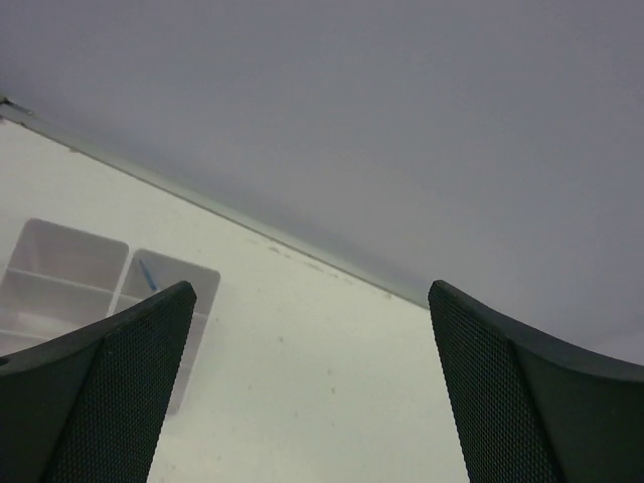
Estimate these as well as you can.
How far does the camera sit from point column 562, row 328? Give it in mm. About 794 mm.
Please estimate how far point column 570, row 398 lies from point column 212, row 286. Give it in mm. My estimate is 403 mm.
Which is farther out, point column 456, row 76 or point column 507, row 435? Point column 456, row 76.
the camera and point column 169, row 269 more than 200 mm apart? Reply YES or NO. YES
